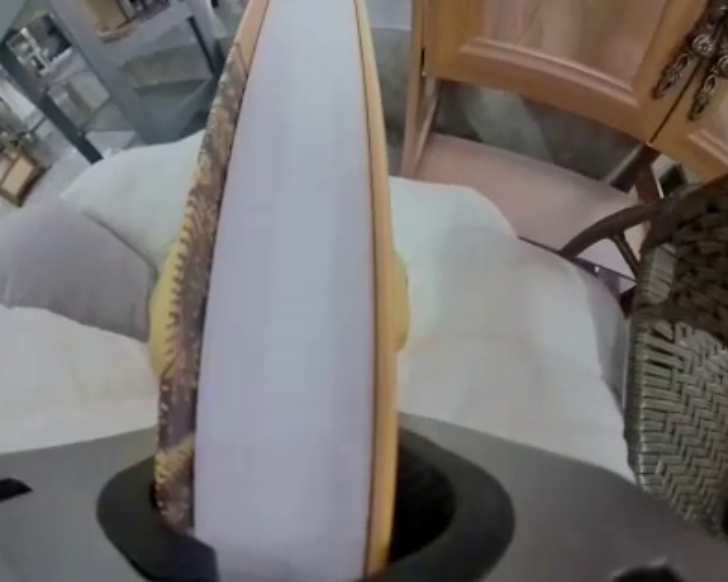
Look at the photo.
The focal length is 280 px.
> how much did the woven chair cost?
i can't tell its price from the photo.
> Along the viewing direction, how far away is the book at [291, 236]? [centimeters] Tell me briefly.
The book at [291, 236] sits 7.7cm from the camera.
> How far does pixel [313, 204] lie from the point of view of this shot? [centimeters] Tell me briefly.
The picture puts pixel [313, 204] at a depth of 8.1cm.
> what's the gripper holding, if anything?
it seems to be holding a thick, pale-sided object that looks like a book, with a dark and yellow patterned cover on one side.
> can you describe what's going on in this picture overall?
it's a close-up view from a gripper camera in what looks like a room or shop with furniture. pale puffy cushions fill the middle, with wooden cabinet doors with dark ornate handles at the upper right and a woven chair on the right side. some grey framing or shelving shows in the upper left.
